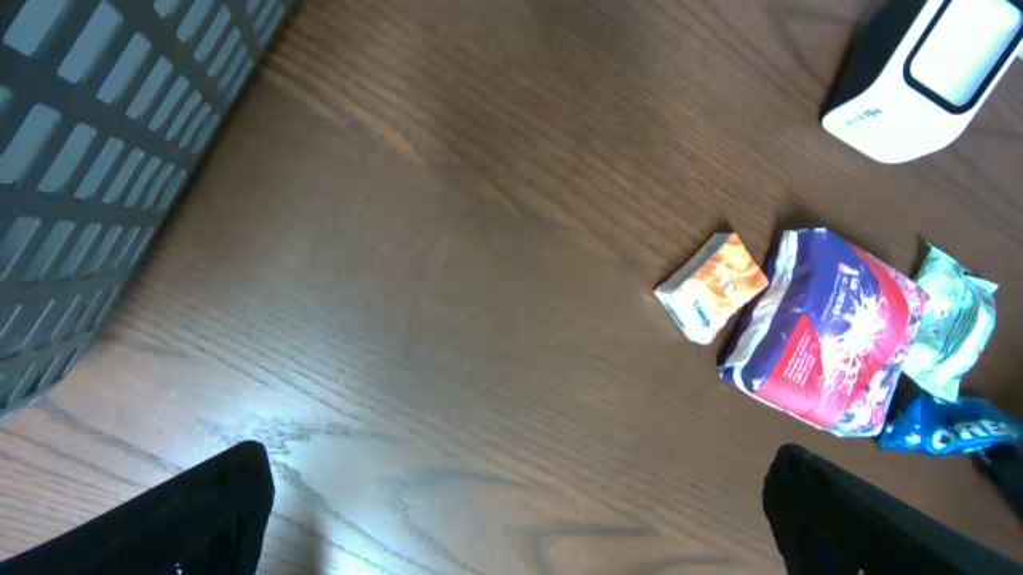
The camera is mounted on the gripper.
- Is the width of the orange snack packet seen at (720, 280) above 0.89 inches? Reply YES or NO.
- YES
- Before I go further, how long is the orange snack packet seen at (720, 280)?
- 2.9 inches
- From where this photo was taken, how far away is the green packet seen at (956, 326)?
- 16.8 inches
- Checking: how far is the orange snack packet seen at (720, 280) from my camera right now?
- 15.1 inches
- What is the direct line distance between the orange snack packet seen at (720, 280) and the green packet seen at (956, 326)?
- 8.8 inches
